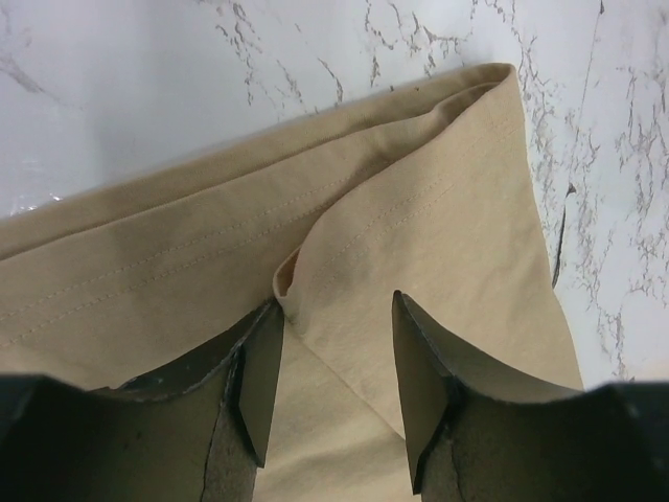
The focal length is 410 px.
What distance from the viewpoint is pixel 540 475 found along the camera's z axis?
46 mm

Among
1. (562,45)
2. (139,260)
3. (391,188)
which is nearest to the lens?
(139,260)

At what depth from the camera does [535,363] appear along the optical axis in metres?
0.231

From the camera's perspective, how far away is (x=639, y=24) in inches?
7.83

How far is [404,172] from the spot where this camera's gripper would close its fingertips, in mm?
56

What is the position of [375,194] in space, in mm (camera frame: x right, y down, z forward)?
(13, -22, 152)

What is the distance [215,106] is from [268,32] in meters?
0.028

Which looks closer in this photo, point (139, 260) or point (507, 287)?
point (139, 260)

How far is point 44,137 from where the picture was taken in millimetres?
108

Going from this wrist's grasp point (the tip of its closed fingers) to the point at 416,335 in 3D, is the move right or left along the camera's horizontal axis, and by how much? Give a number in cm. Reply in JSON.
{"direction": "right", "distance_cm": 2.1}

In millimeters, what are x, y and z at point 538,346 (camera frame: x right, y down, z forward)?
(112, 53, 228)

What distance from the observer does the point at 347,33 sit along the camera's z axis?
0.137 metres

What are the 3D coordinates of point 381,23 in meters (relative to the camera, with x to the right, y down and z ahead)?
(0.014, -0.080, 0.141)

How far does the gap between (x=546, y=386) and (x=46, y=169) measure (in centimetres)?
13.0

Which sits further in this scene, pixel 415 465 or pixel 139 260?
pixel 139 260

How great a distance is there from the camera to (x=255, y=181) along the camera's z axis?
0.445 feet

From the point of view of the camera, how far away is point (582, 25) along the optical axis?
0.183 metres

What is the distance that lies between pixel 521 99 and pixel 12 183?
0.595 feet

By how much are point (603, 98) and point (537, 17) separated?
0.202 feet

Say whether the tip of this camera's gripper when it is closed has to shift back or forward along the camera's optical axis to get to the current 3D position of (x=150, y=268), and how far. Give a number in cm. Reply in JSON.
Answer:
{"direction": "back", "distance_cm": 2.1}

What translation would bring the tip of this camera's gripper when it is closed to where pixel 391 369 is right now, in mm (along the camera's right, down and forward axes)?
(25, 34, 34)

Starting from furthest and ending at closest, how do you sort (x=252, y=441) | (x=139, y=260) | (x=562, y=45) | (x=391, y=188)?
1. (x=562, y=45)
2. (x=391, y=188)
3. (x=139, y=260)
4. (x=252, y=441)

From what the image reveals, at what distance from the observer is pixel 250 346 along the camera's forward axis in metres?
0.095

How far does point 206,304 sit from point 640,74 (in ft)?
0.785

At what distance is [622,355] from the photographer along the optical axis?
0.909ft

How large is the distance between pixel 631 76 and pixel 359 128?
0.527 ft
